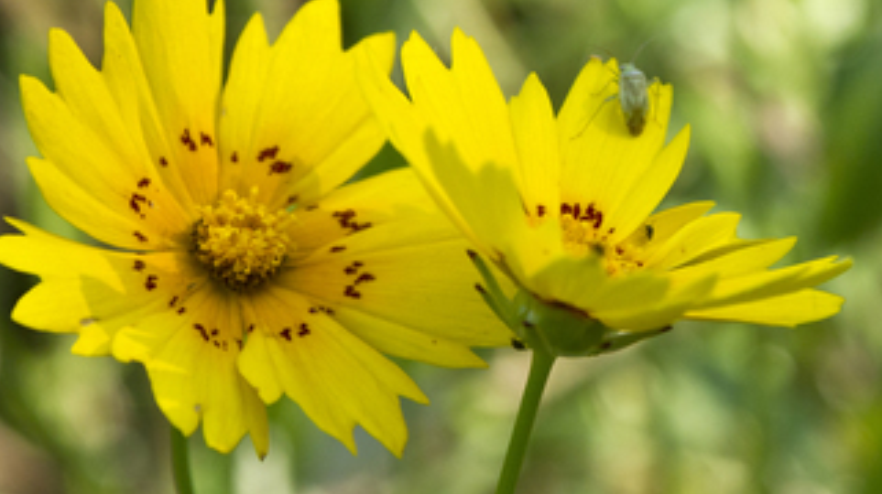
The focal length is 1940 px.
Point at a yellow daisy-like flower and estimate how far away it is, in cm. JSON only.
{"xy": [240, 220], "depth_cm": 18.0}
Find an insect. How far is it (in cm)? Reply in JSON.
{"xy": [630, 100], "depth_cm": 17.1}
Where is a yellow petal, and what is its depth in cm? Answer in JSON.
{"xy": [182, 64], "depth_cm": 17.2}
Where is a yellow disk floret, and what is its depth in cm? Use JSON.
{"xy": [240, 240], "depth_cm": 17.8}
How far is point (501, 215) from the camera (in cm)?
14.9
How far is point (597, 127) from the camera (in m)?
0.174
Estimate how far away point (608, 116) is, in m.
0.174
